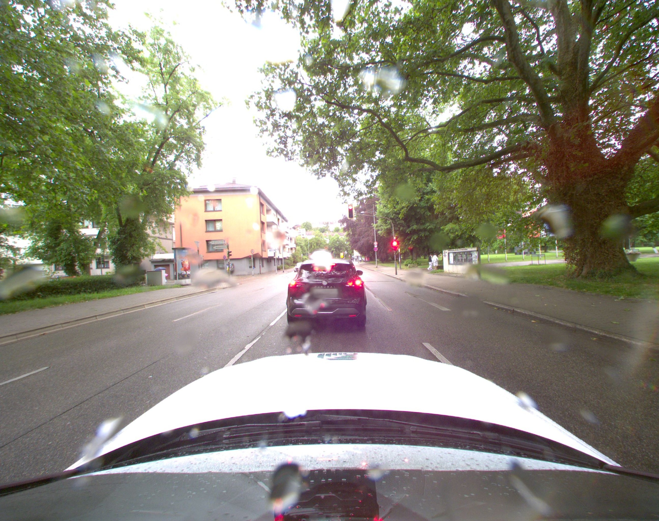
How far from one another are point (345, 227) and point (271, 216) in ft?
96.6

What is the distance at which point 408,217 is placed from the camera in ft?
109

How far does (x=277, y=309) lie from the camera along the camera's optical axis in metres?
7.92

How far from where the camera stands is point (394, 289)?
12.7 m

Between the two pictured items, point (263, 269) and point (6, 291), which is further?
point (263, 269)

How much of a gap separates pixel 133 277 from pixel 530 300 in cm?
2284

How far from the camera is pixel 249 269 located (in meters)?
34.5

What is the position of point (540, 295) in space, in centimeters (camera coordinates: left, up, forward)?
(-677, -119, 808)

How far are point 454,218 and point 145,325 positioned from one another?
3103 centimetres

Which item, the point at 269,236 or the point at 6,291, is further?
the point at 269,236

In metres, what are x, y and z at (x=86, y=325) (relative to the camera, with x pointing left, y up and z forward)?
(7.44, -1.97, 7.42)

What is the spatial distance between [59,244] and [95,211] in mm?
3486

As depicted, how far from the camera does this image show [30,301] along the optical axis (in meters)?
10.2

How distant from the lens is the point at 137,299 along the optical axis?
37.7ft

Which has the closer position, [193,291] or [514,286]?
[514,286]

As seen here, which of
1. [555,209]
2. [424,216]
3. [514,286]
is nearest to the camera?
[555,209]

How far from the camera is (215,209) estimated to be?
34.2 m

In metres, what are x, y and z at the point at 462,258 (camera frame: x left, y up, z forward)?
(-9.27, 0.03, 17.86)

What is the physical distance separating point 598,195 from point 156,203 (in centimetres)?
2115

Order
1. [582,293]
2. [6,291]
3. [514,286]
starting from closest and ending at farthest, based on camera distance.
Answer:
[582,293] < [514,286] < [6,291]

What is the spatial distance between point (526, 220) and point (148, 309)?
76.2 feet

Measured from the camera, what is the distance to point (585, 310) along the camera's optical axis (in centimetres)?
596

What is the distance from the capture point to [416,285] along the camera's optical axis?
48.2ft
